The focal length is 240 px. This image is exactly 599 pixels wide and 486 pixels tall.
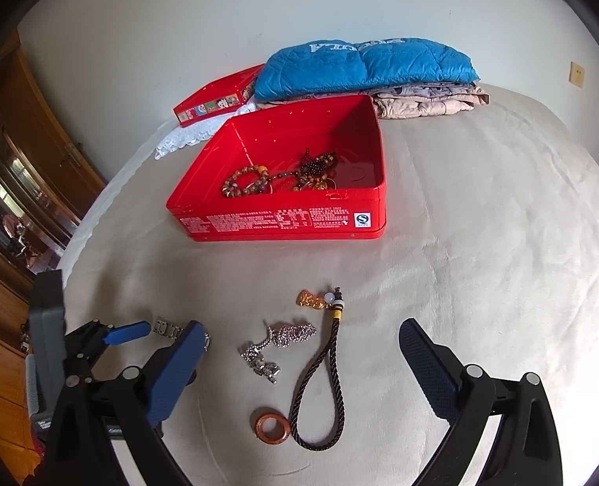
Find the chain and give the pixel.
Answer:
[282,337]

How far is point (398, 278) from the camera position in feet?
0.683

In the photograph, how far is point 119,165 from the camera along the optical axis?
1120mm

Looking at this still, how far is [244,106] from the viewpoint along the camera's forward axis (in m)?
0.487

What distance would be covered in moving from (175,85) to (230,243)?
33.26 inches

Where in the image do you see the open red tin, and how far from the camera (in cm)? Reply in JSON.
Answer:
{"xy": [286, 220], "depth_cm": 24.1}

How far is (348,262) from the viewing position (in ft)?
0.762

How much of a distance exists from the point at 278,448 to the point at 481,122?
572 millimetres

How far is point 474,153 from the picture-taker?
0.916 feet

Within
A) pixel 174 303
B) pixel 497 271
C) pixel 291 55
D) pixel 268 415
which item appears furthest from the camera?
pixel 291 55

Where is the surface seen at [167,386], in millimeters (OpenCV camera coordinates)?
(-47, 50, 65)

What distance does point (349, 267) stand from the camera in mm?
229

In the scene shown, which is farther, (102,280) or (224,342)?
(102,280)

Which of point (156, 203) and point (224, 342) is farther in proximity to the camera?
point (156, 203)

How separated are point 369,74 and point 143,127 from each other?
1.044 metres

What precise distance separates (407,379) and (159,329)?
0.870 ft

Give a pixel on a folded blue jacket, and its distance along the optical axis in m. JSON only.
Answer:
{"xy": [365, 69], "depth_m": 0.366}

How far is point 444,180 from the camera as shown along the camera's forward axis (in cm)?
26.2

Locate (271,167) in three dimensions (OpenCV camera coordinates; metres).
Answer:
(-0.043, -0.118, 0.363)

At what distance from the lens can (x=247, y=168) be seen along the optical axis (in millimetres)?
363
